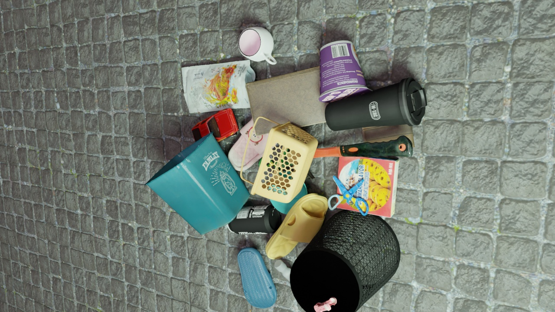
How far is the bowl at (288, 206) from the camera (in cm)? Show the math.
Edges: (273, 205), (307, 189)
Physical size across the view ≈ 10.6 cm
Apparent size = √((307 - 273)² + (205 - 189)²) = 38 px
Focal length ≈ 400 px
Distance = focal length × physical size / apparent size = 400 × 10.6 / 38 = 111.6 cm
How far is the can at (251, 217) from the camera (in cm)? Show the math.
Edges: (228, 224), (281, 222)
Physical size across the view ≈ 15.5 cm
Apparent size = √((281 - 228)² + (224 - 222)²) = 53 px
Distance = focal length × physical size / apparent size = 400 × 15.5 / 53 = 117.0 cm
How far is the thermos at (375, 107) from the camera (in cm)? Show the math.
Edges: (325, 107), (426, 101)
Physical size across the view ≈ 23.6 cm
Apparent size = √((426 - 325)² + (107 - 101)²) = 101 px
Distance = focal length × physical size / apparent size = 400 × 23.6 / 101 = 93.5 cm
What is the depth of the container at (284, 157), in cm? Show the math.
Edges: (297, 126), (274, 201)
Physical size across the view ≈ 19.9 cm
Apparent size = √((297 - 274)² + (201 - 126)²) = 78 px
Distance = focal length × physical size / apparent size = 400 × 19.9 / 78 = 102.1 cm
